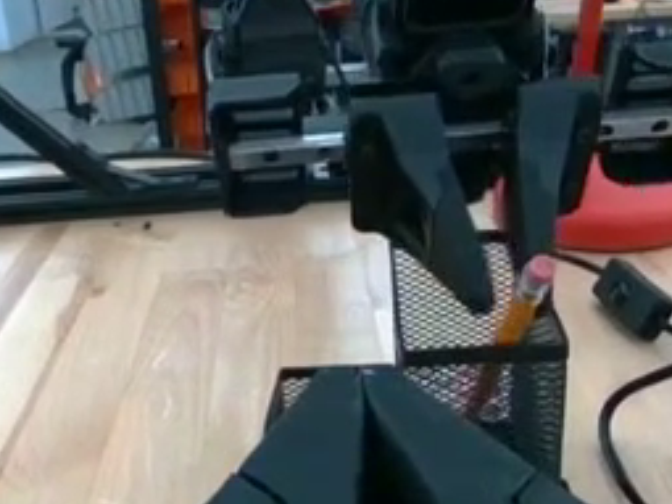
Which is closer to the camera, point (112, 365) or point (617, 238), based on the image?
point (112, 365)

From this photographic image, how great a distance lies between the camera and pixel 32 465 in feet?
1.29

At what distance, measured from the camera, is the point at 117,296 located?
0.56 m

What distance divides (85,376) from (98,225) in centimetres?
24.9

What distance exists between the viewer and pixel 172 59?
238.2cm

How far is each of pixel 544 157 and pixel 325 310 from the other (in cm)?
26.5

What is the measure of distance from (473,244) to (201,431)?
0.661 feet

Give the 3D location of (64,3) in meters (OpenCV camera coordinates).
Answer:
(-1.525, -1.386, 4.677)

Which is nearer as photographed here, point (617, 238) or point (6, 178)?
point (617, 238)

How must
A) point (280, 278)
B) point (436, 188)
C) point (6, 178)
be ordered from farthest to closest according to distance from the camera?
1. point (6, 178)
2. point (280, 278)
3. point (436, 188)

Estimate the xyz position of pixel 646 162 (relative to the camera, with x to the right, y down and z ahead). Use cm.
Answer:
(11.8, -3.4, 33.8)

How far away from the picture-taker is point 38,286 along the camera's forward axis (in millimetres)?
582

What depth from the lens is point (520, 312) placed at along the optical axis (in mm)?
265

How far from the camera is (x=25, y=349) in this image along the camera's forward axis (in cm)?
49.9

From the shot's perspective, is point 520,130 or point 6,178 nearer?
point 520,130

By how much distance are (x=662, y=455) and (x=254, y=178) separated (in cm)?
21.5

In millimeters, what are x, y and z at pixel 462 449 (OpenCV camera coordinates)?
(11, 18, 80)

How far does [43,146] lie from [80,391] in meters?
0.31

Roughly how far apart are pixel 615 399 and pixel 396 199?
179 mm

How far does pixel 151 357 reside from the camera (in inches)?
19.00

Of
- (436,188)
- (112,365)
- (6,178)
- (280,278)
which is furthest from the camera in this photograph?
(6,178)

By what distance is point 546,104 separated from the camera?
29.2 centimetres

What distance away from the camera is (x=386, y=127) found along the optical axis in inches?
11.29
